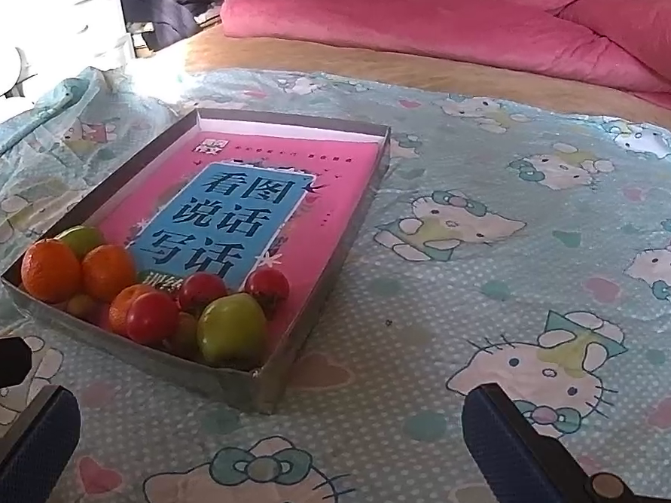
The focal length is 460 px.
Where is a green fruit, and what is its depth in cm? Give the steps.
Location: (234, 320)
Endpoints: (197, 331), (266, 331)
Apparent size = 266 - 197 = 69 px
Physical size ≈ 3.8 cm
Distance from the camera = focal length * physical size / apparent size = 460 * 3.8 / 69 = 25.3 cm
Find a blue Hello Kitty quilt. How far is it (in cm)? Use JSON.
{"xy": [661, 317], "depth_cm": 25.2}
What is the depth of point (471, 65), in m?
0.682
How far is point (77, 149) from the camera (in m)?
0.518
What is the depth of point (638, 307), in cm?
26.4
